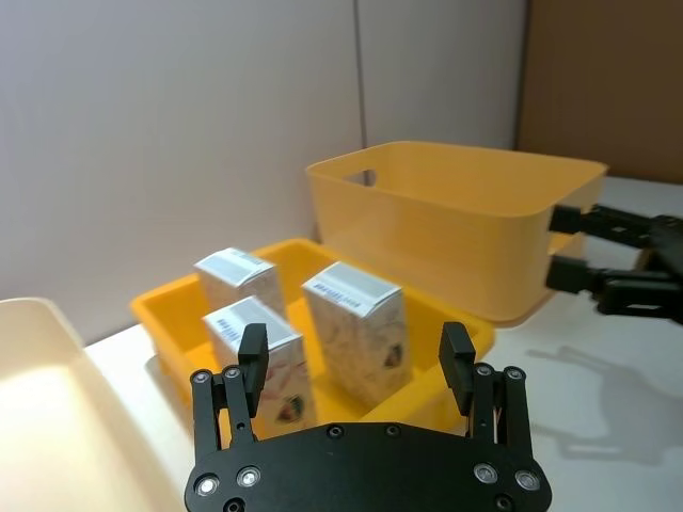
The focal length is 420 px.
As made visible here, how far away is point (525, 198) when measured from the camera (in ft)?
1.730

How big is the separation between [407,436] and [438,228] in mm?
288

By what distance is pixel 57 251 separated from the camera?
38.3 centimetres

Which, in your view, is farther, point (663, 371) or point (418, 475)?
point (663, 371)

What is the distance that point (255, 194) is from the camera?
1.680 feet

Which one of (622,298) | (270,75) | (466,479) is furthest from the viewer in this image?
(270,75)

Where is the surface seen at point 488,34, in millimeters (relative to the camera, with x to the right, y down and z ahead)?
(260, -392, 731)

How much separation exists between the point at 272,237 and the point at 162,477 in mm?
373

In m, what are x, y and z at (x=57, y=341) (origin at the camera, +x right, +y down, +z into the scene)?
(-0.246, 0.073, 0.361)

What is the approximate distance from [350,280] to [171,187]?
254 mm

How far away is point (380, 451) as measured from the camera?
4.73 inches

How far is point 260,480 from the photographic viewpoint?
113 mm

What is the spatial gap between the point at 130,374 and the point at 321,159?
1.138 feet

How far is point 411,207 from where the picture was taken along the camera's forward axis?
0.403 metres

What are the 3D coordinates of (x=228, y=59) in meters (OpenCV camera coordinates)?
(-0.118, -0.210, 0.441)

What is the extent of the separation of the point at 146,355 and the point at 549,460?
35.1cm

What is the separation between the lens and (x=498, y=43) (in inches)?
29.95

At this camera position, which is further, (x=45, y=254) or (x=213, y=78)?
(x=213, y=78)

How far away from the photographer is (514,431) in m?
0.141

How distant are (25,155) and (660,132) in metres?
0.877

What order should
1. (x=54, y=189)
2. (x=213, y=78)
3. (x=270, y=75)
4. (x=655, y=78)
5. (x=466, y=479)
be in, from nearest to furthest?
(x=466, y=479)
(x=54, y=189)
(x=213, y=78)
(x=270, y=75)
(x=655, y=78)

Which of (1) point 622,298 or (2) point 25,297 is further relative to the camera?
(2) point 25,297

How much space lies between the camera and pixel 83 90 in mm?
361
